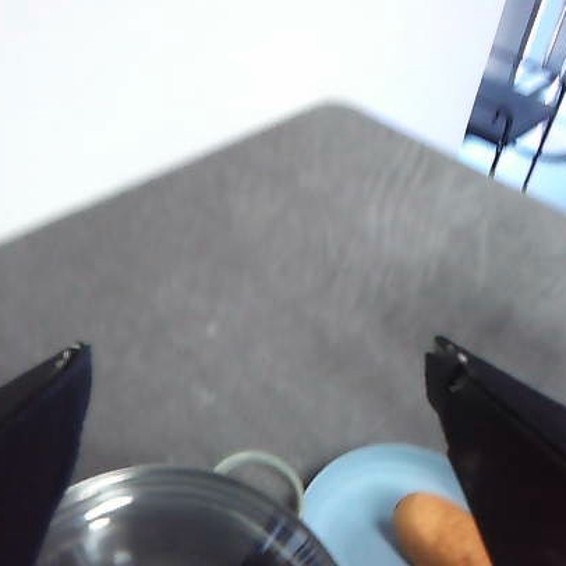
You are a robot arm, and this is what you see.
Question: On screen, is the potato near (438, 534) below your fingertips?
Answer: yes

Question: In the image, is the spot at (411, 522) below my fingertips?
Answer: yes

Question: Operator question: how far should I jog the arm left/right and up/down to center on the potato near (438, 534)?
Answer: 0.136 metres right; 0.318 metres down

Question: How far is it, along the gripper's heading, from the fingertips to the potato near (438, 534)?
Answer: 0.262 metres

